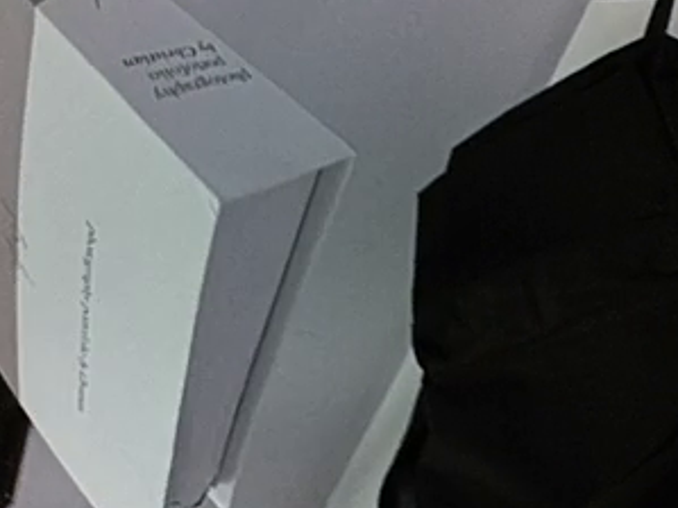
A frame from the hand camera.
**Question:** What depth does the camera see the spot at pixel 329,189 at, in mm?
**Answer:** I'd say 183 millimetres.

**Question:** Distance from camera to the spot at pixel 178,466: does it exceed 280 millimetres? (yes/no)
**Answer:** no

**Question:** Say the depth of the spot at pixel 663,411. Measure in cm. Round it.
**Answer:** 41 centimetres, roughly.

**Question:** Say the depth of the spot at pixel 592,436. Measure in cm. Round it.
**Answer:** Close to 45 centimetres.

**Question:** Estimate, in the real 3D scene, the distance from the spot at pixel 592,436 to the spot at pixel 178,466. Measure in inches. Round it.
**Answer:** Roughly 12 inches.

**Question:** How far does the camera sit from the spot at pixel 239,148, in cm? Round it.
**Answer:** Maybe 17 centimetres.

